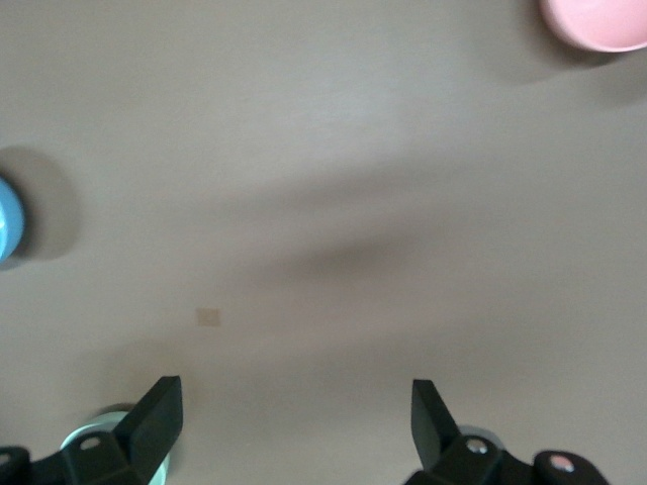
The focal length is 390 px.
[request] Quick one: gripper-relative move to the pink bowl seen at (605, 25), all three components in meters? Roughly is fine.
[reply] 0.28 m to the right, 0.24 m up, 0.24 m forward.
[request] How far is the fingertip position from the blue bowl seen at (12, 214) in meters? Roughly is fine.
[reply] 0.43 m.
